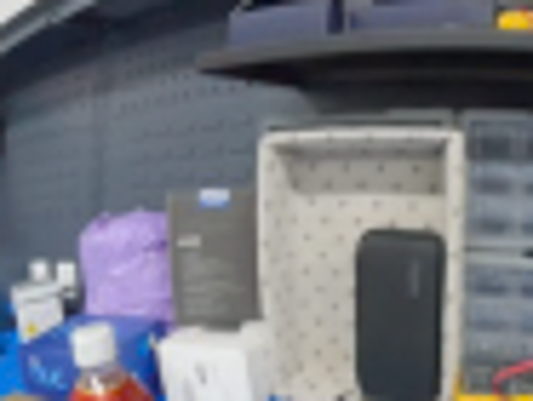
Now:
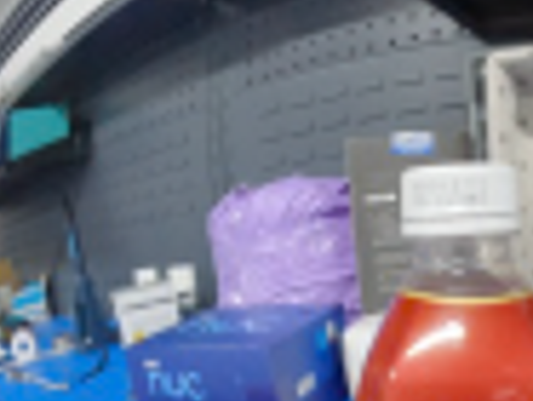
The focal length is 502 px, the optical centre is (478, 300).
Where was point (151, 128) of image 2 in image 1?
[50, 137]
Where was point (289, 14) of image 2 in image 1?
[159, 50]
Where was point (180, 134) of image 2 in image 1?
[71, 146]
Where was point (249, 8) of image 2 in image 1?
[130, 40]
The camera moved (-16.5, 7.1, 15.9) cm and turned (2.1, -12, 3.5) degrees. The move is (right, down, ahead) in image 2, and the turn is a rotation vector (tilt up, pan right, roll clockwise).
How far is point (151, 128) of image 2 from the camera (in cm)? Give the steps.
In image 1: (50, 137)
Lens distortion: too large to triangulate
Depth: about 90.4 cm
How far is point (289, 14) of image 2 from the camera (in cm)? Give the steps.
In image 1: (159, 50)
Lens distortion: too large to triangulate
Depth: about 75.1 cm
